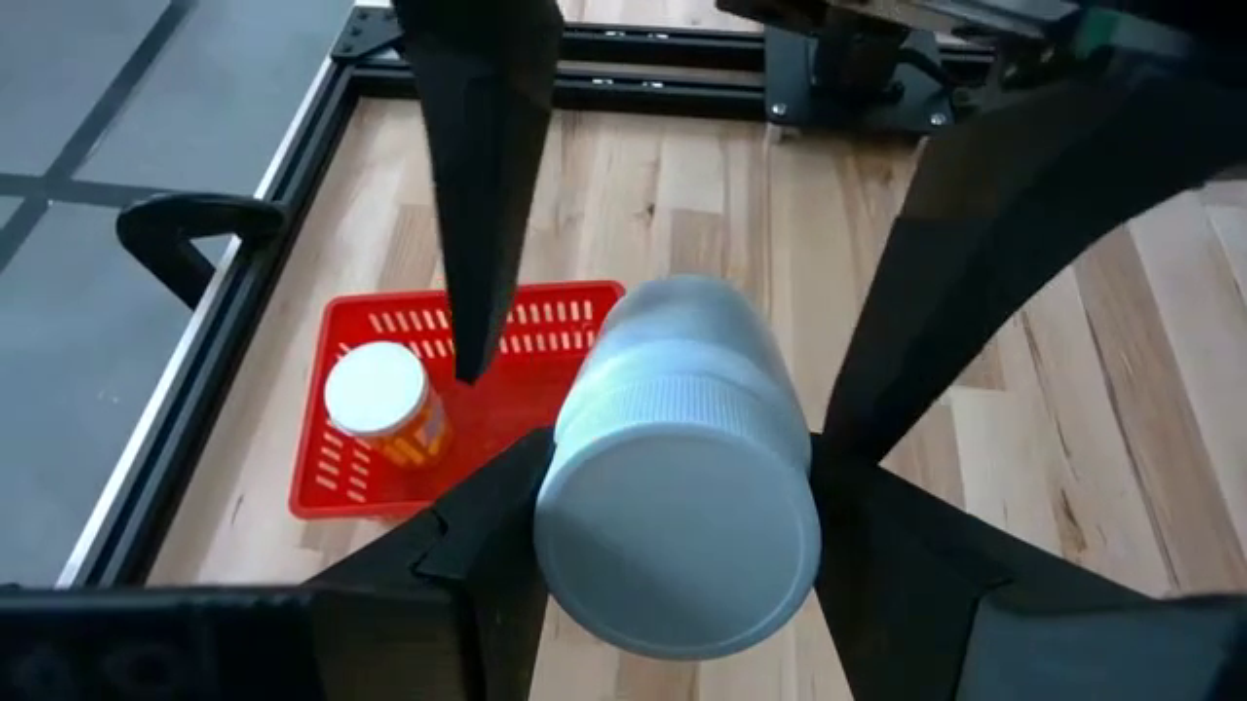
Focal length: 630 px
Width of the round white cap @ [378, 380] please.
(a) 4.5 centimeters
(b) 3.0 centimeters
a
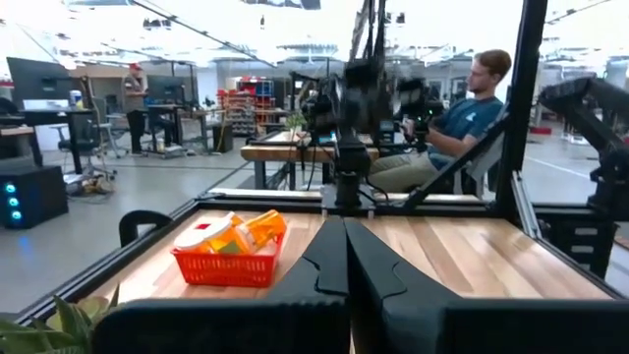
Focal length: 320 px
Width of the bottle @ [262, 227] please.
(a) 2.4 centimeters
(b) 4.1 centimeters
b
